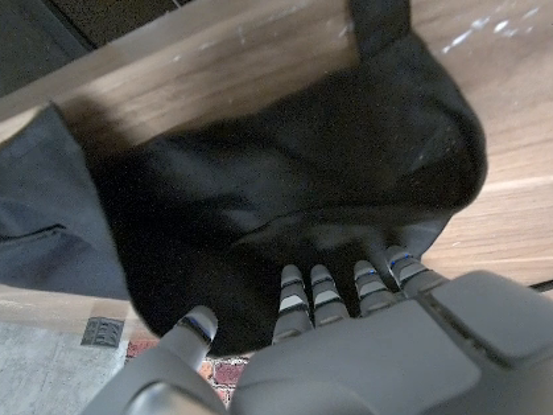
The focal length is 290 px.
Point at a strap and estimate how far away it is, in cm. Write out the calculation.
Location: (380, 32)
Edges: (355, 29), (409, 29)
Apparent span = 409 - 355 = 54 px
Real span: about 1.7 cm
Depth = focal length * real span / apparent span = 290 * 1.7 / 54 = 9.1 cm
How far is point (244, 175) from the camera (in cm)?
14.1
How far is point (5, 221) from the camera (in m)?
0.170
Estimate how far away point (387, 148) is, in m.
0.131
